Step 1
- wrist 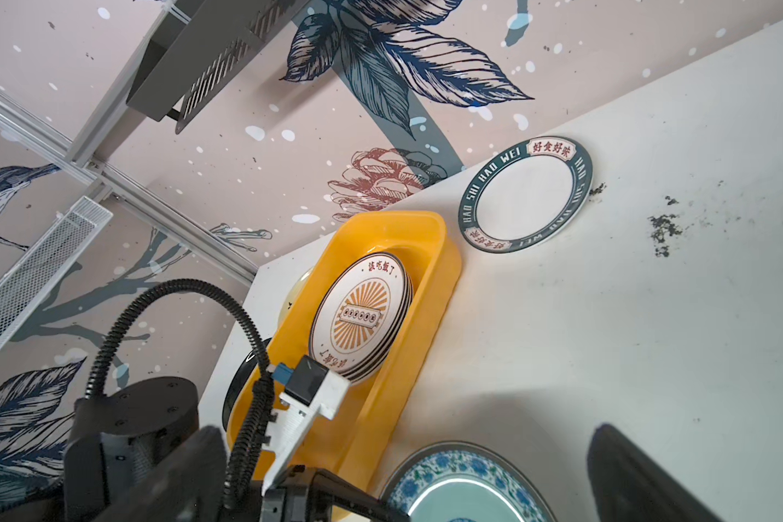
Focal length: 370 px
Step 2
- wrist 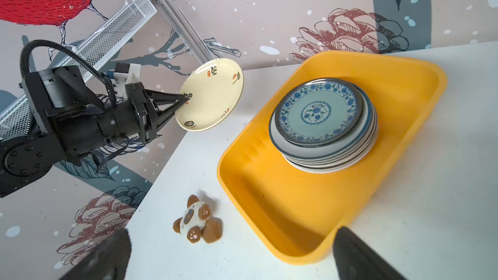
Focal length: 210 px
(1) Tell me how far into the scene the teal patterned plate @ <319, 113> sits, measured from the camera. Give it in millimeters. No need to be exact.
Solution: 385 millimetres
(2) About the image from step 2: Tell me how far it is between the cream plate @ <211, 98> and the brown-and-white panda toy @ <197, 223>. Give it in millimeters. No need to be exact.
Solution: 238 millimetres
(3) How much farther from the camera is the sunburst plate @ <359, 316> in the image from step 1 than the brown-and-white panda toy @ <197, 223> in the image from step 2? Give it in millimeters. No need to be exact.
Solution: 106 millimetres
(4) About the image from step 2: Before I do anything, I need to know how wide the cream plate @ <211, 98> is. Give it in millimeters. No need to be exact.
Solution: 152 millimetres
